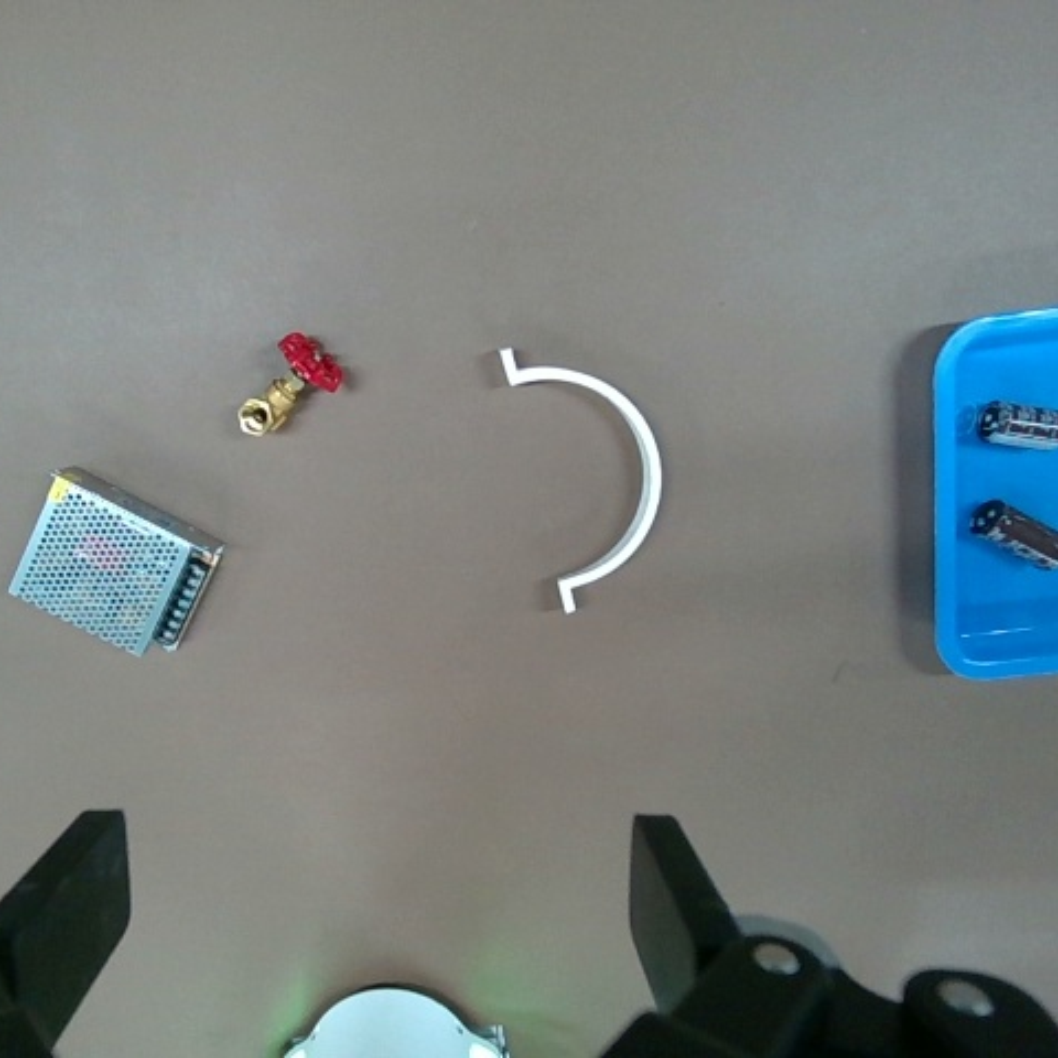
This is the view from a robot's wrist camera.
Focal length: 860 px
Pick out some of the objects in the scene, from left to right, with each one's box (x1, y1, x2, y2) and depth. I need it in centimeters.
1. metal power supply: [9, 467, 225, 655]; 62.3 cm
2. brass valve: [238, 333, 342, 436]; 58.3 cm
3. white curved handle: [498, 348, 661, 613]; 61.6 cm

